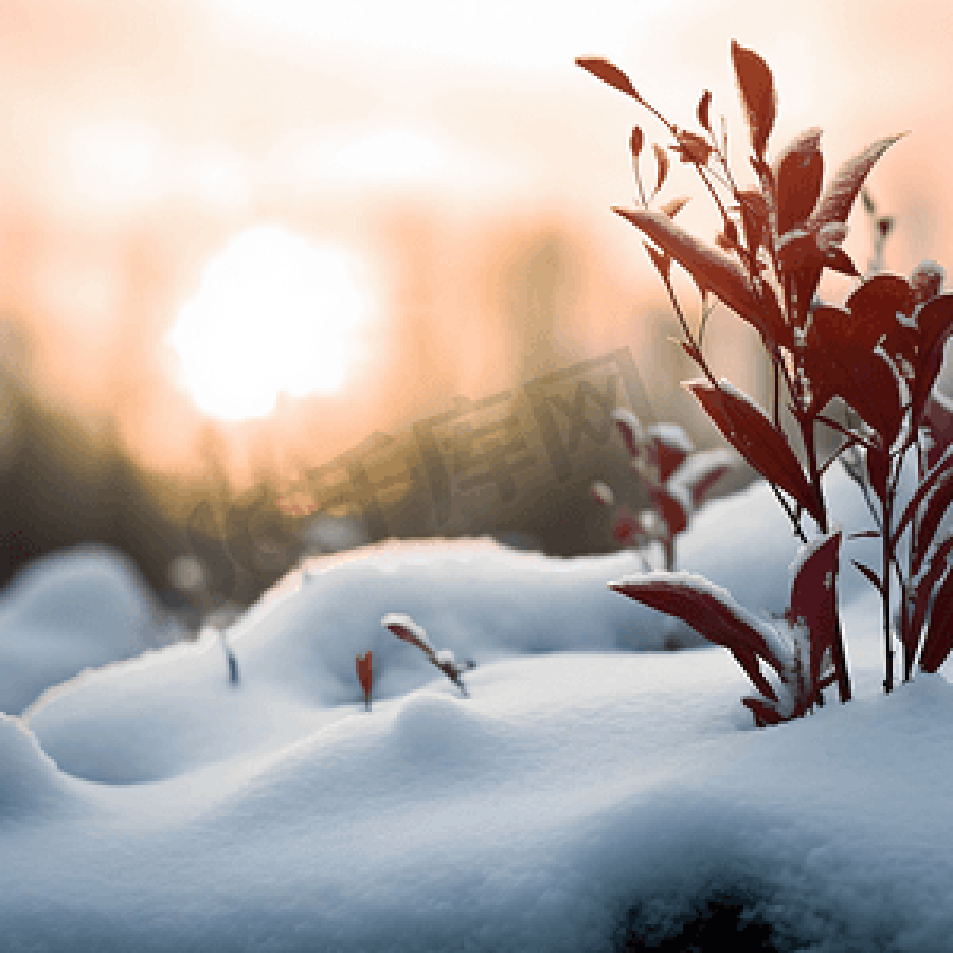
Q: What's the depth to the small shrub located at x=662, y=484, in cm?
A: 47.7 cm
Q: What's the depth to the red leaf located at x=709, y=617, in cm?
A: 26.4 cm
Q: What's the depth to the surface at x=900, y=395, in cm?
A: 24.9 cm
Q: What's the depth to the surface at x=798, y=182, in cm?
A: 24.8 cm
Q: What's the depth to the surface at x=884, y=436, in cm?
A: 25.5 cm
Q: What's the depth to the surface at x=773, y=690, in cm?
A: 27.7 cm
